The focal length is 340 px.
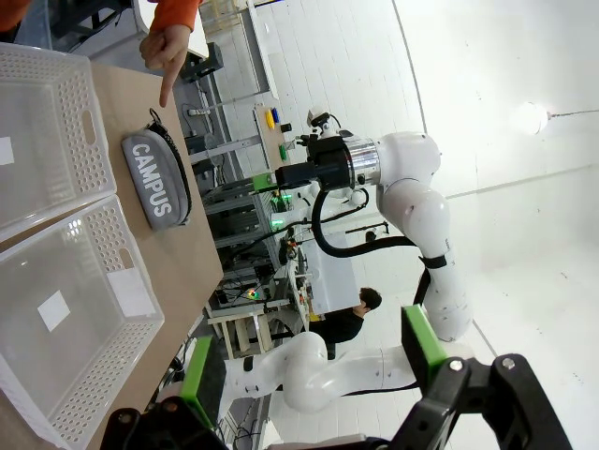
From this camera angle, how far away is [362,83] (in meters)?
3.55

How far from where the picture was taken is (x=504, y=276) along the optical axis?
4.08 meters

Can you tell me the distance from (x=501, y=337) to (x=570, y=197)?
100.51 inches

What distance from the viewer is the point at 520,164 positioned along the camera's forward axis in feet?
12.33

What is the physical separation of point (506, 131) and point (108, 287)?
4564 mm

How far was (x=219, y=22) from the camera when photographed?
319.7 cm

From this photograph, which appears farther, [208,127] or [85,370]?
[208,127]

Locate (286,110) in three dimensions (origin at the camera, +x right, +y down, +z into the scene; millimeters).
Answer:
(-77, -1390, 3699)

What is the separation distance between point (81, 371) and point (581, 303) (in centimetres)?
468.4

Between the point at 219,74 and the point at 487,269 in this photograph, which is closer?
the point at 219,74

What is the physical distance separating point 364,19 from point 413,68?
2.621ft

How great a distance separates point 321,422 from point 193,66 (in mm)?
3643

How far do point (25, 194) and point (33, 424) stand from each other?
0.29 meters

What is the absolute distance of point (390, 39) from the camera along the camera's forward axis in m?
3.33

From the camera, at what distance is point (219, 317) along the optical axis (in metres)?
3.42

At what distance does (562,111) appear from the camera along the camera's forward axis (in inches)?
133.89

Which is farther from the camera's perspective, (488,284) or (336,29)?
(488,284)

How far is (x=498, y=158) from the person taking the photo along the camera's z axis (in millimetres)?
3761

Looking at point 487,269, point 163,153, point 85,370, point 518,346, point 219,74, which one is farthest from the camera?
point 487,269

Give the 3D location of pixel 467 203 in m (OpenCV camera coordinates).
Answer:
(2.251, -0.369, 3.998)

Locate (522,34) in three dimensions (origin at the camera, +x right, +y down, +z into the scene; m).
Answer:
(2.936, -2.536, 3.099)

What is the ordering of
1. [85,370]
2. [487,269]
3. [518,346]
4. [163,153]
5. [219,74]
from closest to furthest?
1. [85,370]
2. [163,153]
3. [518,346]
4. [219,74]
5. [487,269]

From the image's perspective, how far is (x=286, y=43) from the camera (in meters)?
3.41
